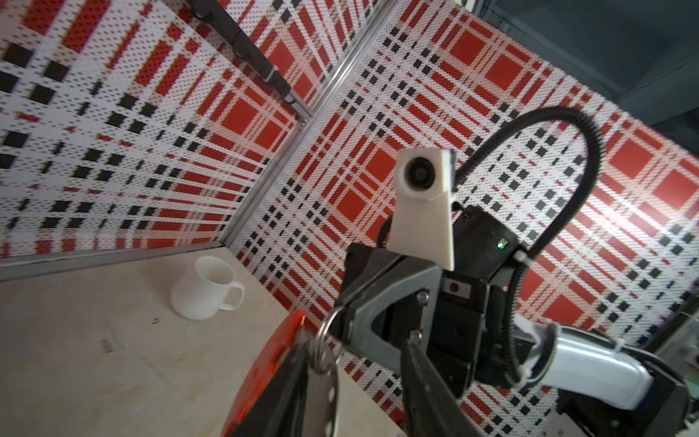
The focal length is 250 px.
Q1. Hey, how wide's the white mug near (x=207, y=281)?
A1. 12.9 centimetres

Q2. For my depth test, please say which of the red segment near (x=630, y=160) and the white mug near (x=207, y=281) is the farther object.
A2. the red segment

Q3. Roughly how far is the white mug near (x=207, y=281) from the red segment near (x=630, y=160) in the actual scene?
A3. 97.9 centimetres

